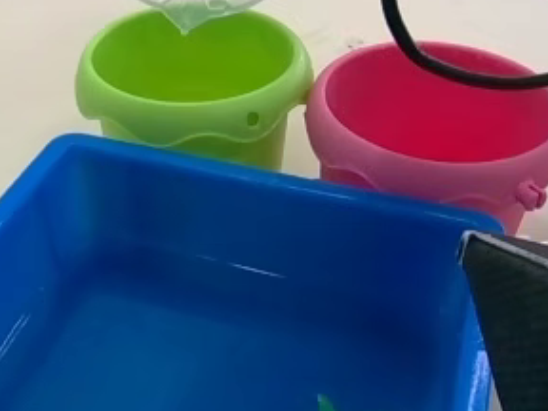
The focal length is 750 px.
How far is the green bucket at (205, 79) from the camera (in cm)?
36.5
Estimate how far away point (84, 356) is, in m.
0.325
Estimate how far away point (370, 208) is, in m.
0.295
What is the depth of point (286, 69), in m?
0.382
